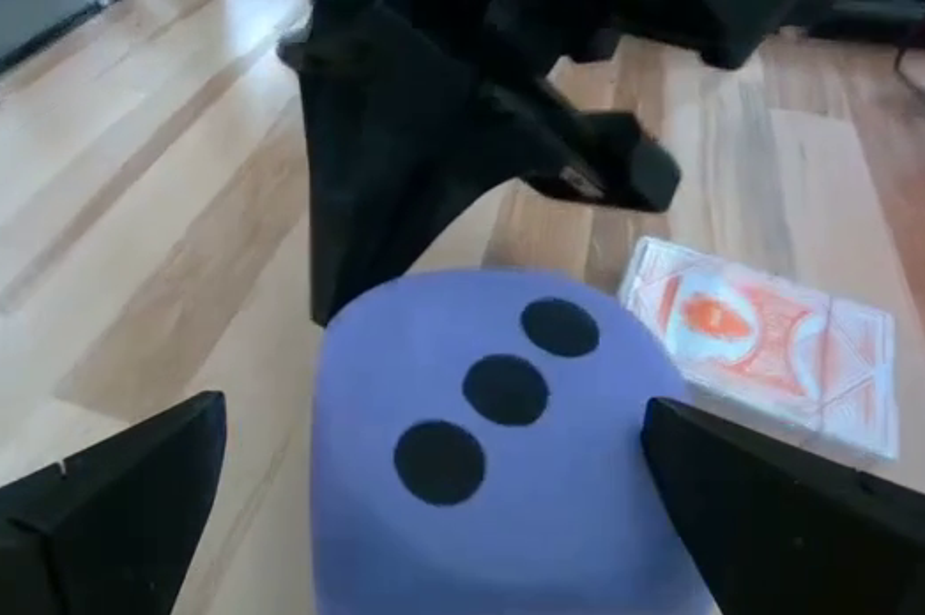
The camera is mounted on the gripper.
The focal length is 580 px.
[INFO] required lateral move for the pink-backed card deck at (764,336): right
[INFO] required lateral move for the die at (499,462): right
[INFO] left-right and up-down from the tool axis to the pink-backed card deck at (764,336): 12 centimetres to the right, then 2 centimetres down
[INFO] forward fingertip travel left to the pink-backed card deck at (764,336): 9 centimetres
